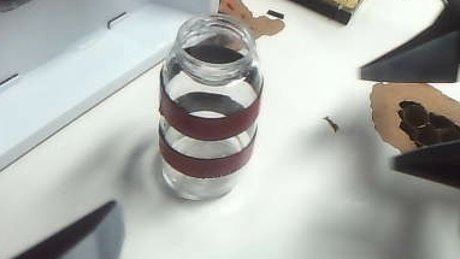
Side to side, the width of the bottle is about six centimetres.
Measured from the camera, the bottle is thirty centimetres away.
